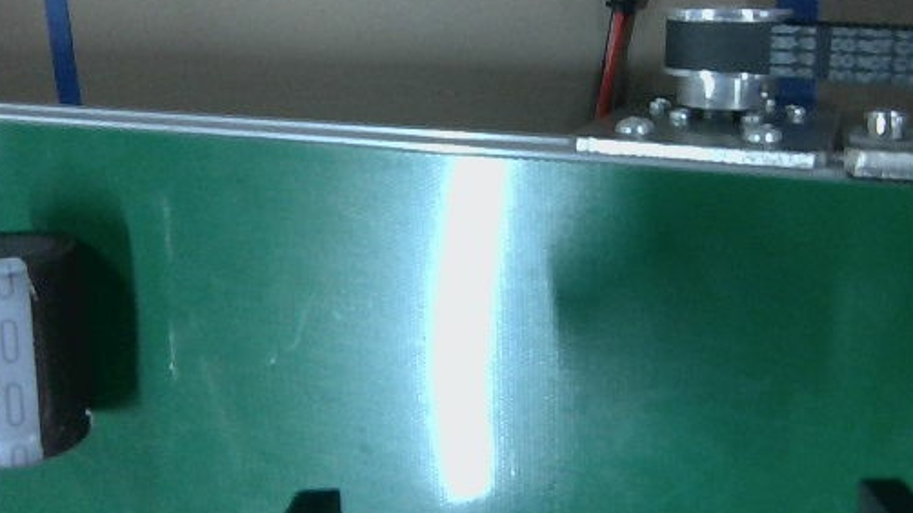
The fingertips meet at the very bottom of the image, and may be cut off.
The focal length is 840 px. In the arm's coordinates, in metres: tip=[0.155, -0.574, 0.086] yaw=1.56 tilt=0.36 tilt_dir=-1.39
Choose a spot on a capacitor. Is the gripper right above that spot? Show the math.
Capacitor: at (15, 299)
Spot straight below the gripper: (619, 457)
Error right in the image: about -0.140 m
Error up in the image: about 0.029 m
Image right, in the arm's axes = (cos(yaw), sin(yaw)) = (cos(1.56), sin(1.56)) = (0.011, 1.000)
Image up, in the arm's axes = (-sin(yaw), cos(yaw)) = (-1.000, 0.011)
Move = error right * image right + error up * image up = -0.140 * (0.011, 1.000) + 0.029 * (-1.000, 0.011) = (-0.031, -0.140) m
Target = tip + move = (0.155, -0.574) + (-0.031, -0.140) = (0.124, -0.714) m
Length of the move = sqrt((-0.031)^2 + (-0.140)^2) = 0.143 m
Lined up (within 0.02 m)? 0.143 >= 0.02, so no
